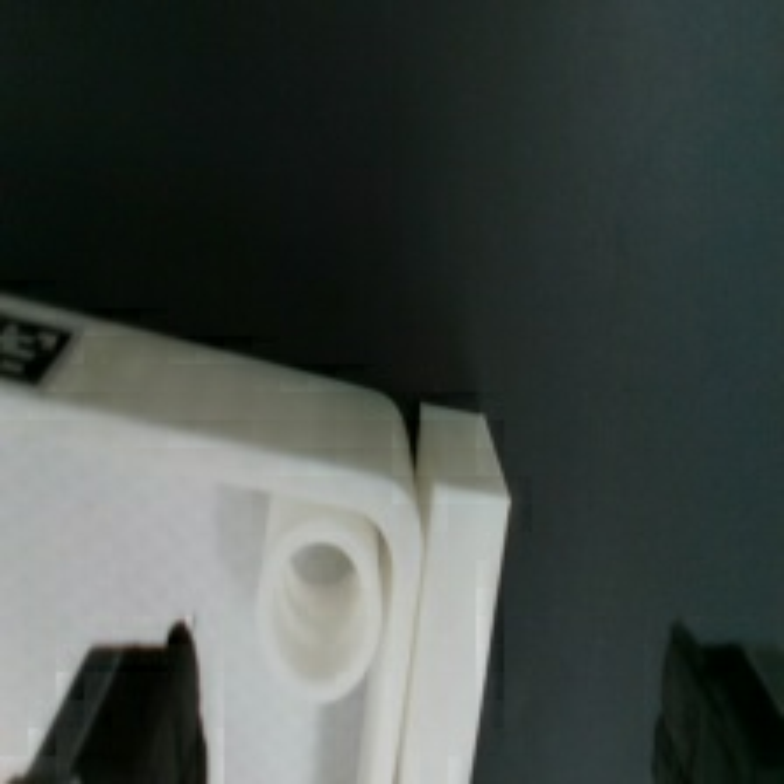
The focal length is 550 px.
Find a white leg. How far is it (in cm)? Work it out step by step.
Position in the image: (463, 561)
Opposite edges: (422, 593), (495, 598)
Span in the image = √((495 - 422)² + (598 - 593)²) = 73 px
Real span ≈ 2.0 cm
Distance = focal length · real span / span in the image = 550 · 2.0 / 73 = 15.1 cm
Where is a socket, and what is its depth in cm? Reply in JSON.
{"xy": [316, 603], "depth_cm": 16.6}
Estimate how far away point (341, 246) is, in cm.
15.6
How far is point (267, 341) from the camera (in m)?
0.160
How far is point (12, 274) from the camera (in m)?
0.149
